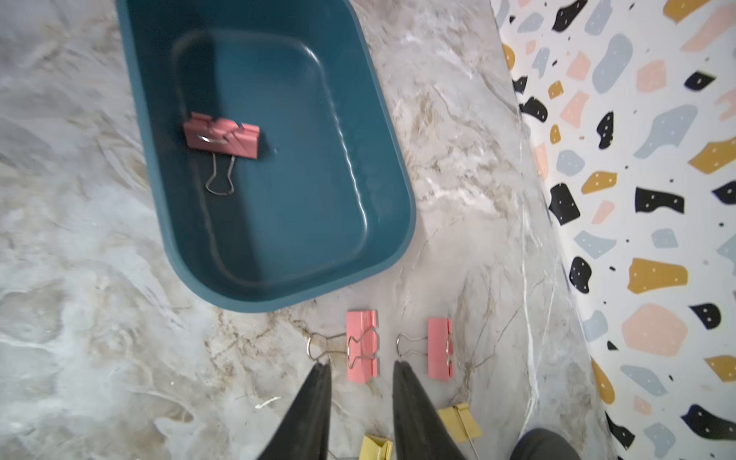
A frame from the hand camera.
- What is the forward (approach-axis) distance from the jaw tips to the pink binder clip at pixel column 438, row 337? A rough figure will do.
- Ignoring sideways offset, the pink binder clip at pixel column 438, row 337 is ahead of the fingertips along the approach axis by 5 in.
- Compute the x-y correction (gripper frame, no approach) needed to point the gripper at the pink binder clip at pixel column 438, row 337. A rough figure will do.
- To center the pink binder clip at pixel column 438, row 337 on the tool axis, the gripper moves 3 in to the right and 4 in down.
